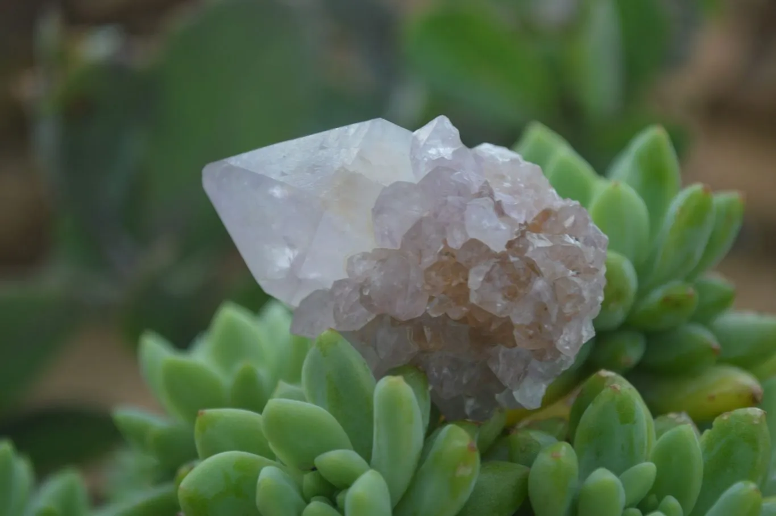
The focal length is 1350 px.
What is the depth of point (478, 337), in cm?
18.6
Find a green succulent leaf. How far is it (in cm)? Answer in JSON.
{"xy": [700, 391], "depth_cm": 19.9}
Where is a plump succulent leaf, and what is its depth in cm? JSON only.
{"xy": [342, 388], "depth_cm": 17.9}
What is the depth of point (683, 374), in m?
0.20
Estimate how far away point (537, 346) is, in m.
0.18
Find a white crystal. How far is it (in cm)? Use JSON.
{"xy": [420, 256], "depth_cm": 18.1}
